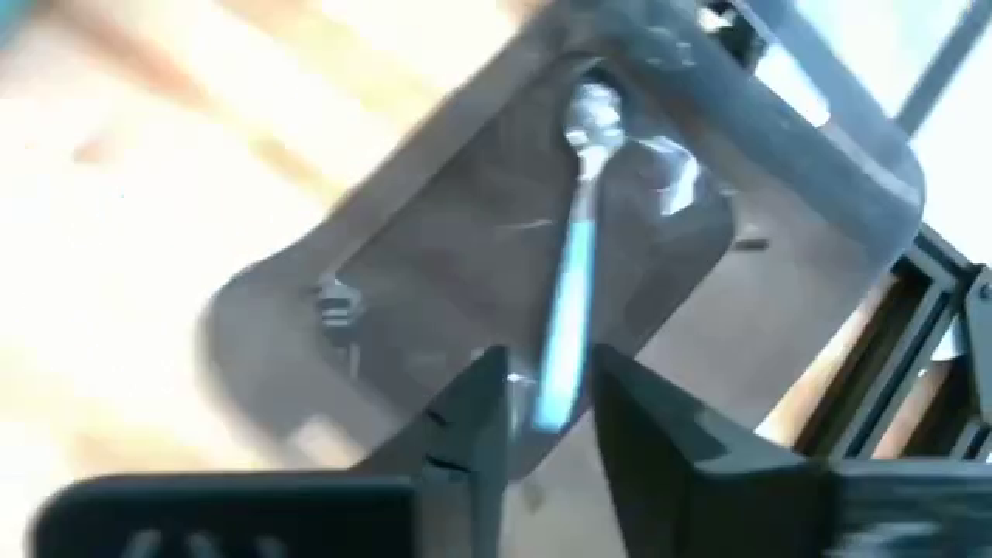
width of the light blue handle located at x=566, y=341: 0.7 inches.
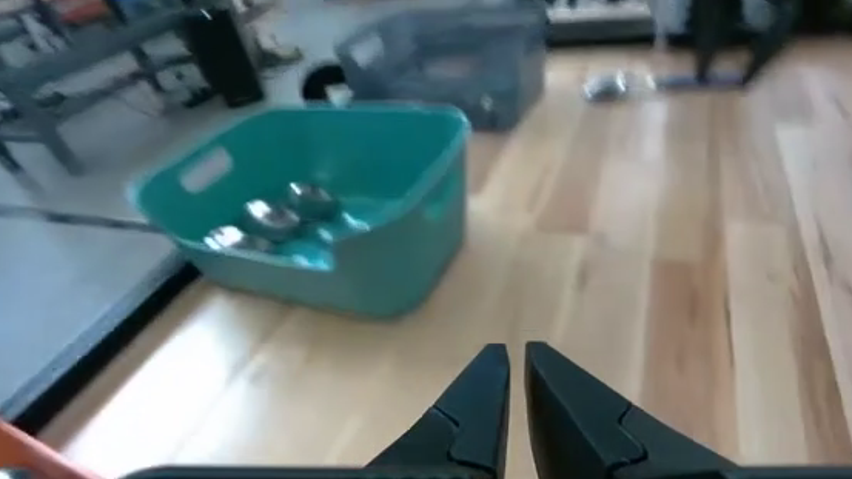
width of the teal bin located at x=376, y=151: 8.3 inches.
